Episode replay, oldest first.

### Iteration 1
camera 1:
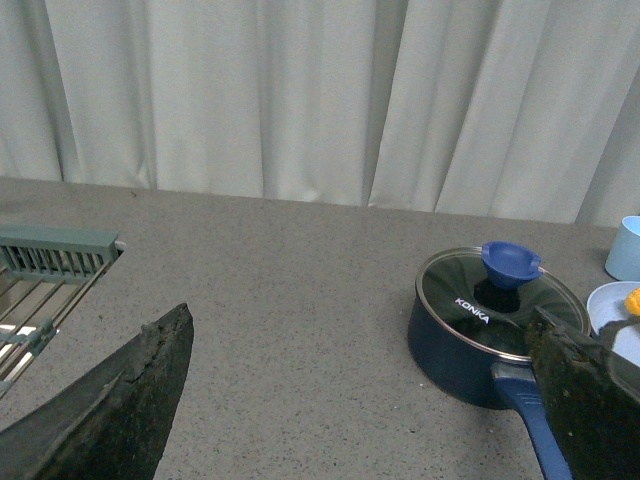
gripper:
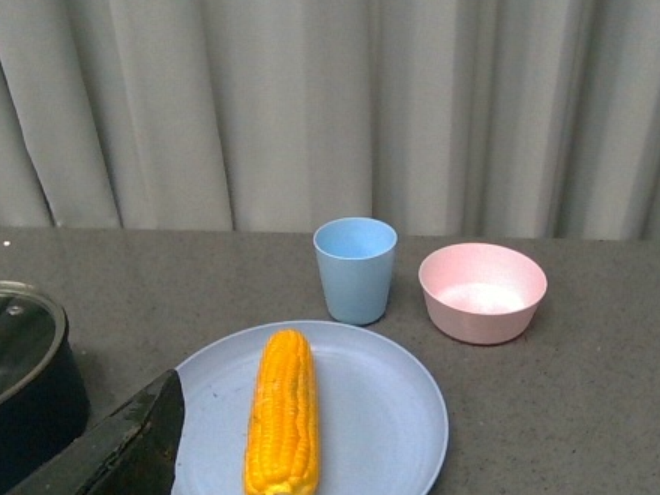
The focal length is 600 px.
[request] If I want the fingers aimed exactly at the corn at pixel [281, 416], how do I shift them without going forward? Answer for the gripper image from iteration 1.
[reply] 0.068 metres to the left and 0.231 metres down in the gripper frame.

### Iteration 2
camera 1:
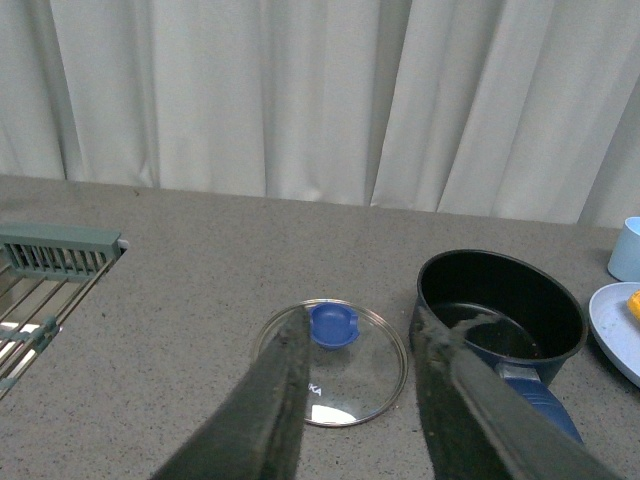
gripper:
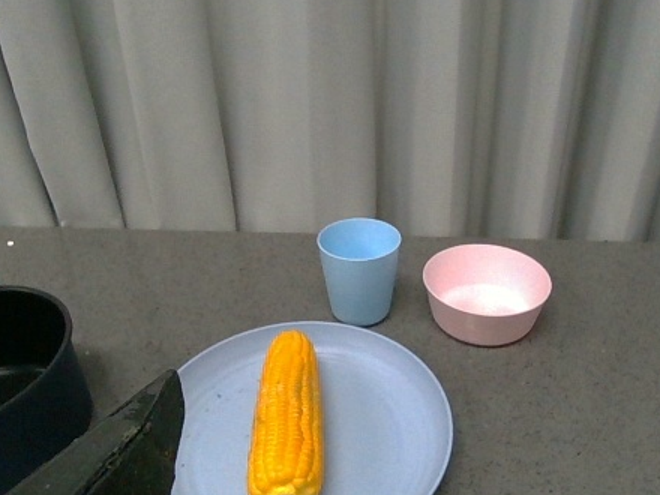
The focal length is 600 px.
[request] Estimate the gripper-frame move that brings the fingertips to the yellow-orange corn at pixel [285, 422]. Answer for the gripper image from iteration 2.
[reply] 0.064 metres to the left, 0.231 metres down and 0.214 metres forward in the gripper frame.
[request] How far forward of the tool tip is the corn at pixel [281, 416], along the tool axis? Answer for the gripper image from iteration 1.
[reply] About 0.220 metres, forward only.
